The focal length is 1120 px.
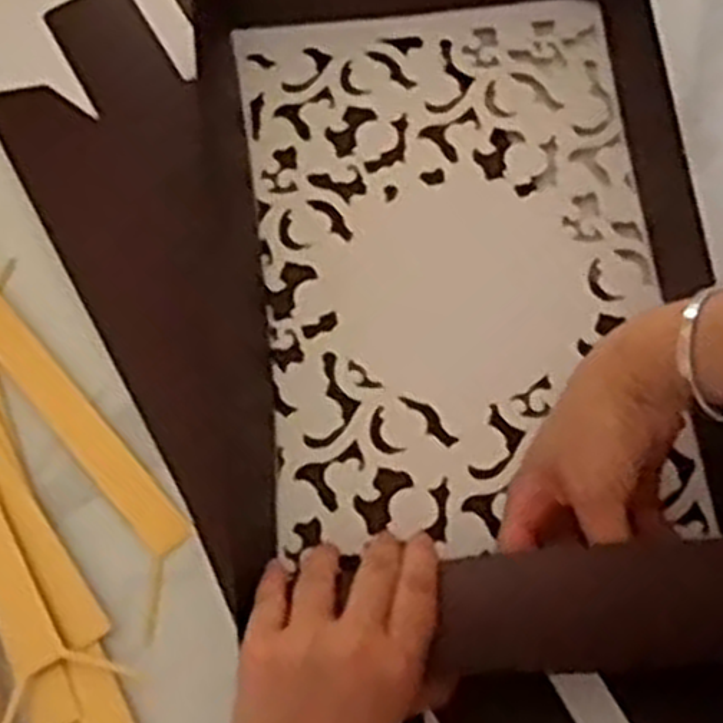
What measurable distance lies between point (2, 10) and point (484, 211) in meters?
0.344

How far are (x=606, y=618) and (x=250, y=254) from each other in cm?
28.7

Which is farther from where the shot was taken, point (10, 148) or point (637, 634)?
point (10, 148)

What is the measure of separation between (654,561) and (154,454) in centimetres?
27.0

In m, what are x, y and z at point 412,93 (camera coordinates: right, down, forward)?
(0.031, -0.162, 0.680)

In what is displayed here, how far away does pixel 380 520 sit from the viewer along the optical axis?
0.591 metres

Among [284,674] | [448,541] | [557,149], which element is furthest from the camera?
[557,149]

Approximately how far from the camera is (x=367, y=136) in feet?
2.207

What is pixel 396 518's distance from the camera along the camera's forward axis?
591 mm

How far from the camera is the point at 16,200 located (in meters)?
0.676

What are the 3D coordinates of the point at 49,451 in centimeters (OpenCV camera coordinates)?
(-17.0, 4.9, 61.4)

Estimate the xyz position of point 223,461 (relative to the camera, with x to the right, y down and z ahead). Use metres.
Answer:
(-0.075, 0.054, 0.608)

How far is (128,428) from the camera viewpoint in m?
0.618

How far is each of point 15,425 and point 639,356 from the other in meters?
0.337

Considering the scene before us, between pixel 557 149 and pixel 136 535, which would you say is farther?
pixel 557 149

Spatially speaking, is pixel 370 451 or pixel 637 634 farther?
pixel 370 451

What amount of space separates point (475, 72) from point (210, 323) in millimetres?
226

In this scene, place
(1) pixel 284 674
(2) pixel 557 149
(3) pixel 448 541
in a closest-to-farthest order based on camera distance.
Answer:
(1) pixel 284 674 < (3) pixel 448 541 < (2) pixel 557 149

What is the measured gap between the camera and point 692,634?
496 millimetres

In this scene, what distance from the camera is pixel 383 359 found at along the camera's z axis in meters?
0.620

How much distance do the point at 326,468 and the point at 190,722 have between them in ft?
0.477

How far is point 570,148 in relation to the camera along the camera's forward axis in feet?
2.165

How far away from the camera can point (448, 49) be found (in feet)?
2.273
